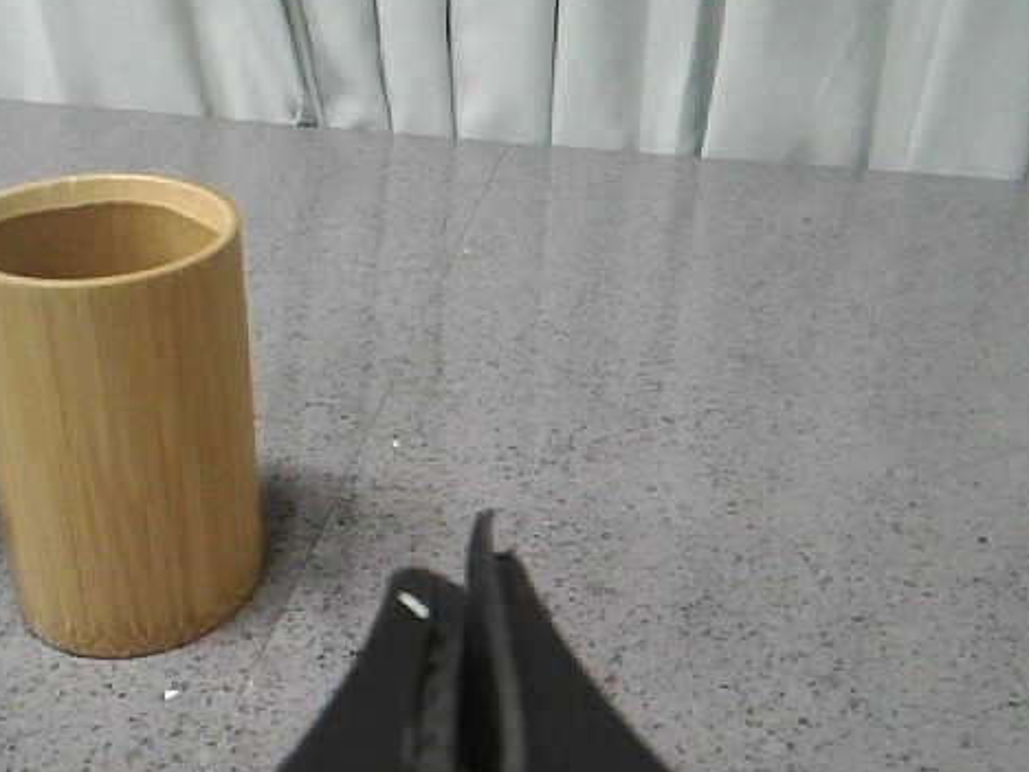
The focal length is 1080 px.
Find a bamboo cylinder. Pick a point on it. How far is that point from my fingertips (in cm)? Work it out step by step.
Where the fingertips would meet: pixel (466, 648), depth ~ 11.7 cm
Bamboo cylinder: pixel (135, 451), depth ~ 30.4 cm
Forward = object depth - fingertip depth = 30.4 - 11.7 = 18.7 cm
Right of the fingertips ~ -8.8 cm
Down from the fingertips ~ -0.4 cm
Distance = sqrt(forward**2 + right**2 + down**2) = sqrt(18.7**2 + (-8.8)**2 + (-0.4)**2) = 20.7 cm
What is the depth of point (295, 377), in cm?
49.2
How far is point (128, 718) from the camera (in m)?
0.318
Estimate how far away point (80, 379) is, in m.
0.290
